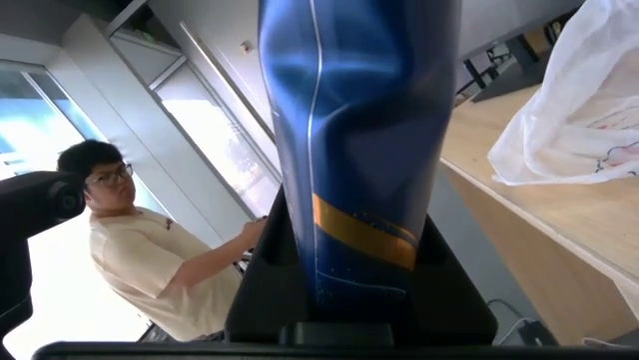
Point column 583, row 146 sits 40 cm from the camera.
Between point column 618, row 147 and point column 484, row 104, the one that comes first in depth is point column 618, row 147.
Looking through the camera, point column 520, row 272 is about 111 cm away.
The estimated depth of point column 78, row 100 from the camera is 282 cm.
Point column 583, row 94 sits 47 cm from the camera.
The photo places point column 154, row 127 at a depth of 289 cm.
